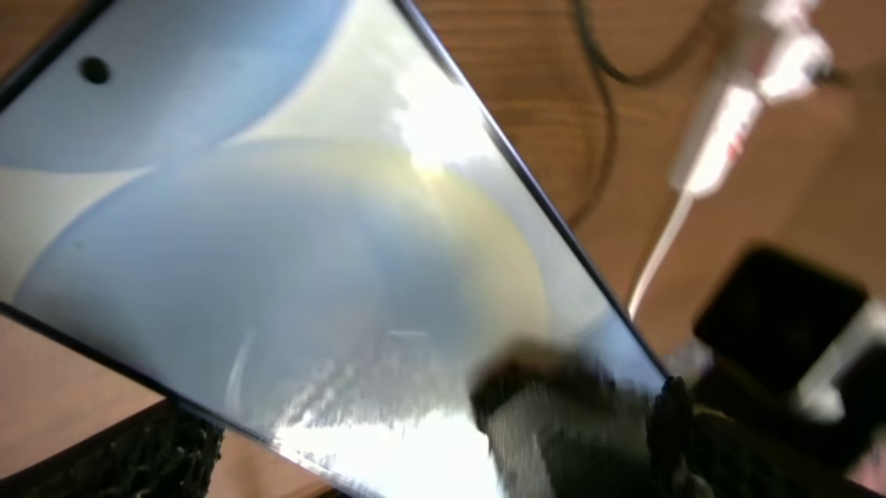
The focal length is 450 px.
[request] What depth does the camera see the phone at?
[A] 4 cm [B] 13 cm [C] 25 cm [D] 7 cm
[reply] [D] 7 cm
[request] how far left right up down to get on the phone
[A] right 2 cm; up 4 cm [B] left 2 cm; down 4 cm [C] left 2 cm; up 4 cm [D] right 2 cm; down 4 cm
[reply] [C] left 2 cm; up 4 cm
